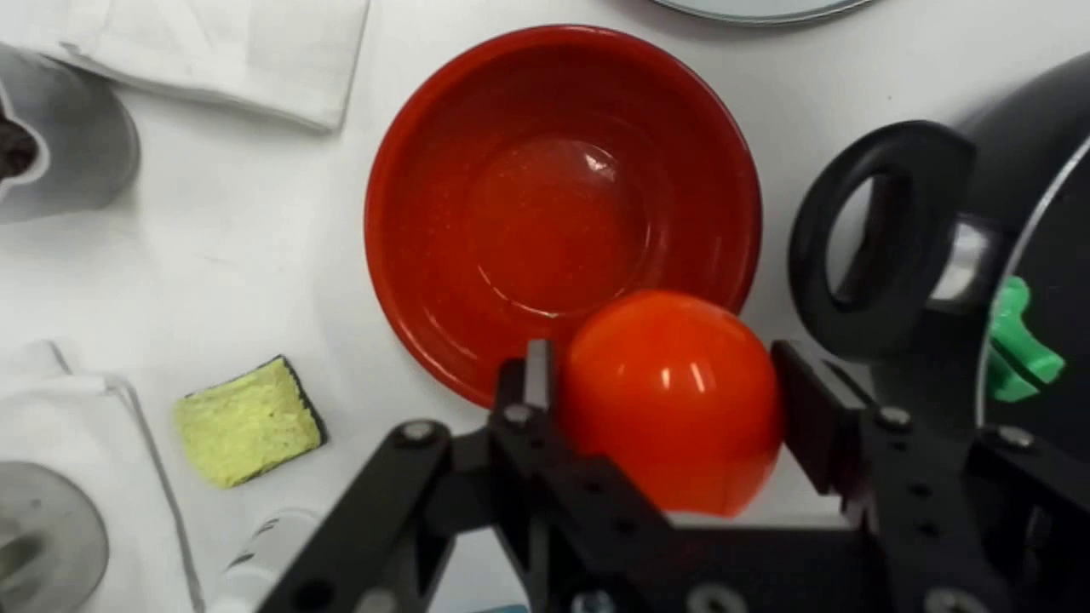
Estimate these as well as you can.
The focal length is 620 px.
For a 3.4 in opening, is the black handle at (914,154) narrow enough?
yep
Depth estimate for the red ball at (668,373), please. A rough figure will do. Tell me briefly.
6 in or so.
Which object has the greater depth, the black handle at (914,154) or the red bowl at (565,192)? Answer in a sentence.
The red bowl sits farther back.
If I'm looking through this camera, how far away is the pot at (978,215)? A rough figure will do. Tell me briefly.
Estimated at 8 in.
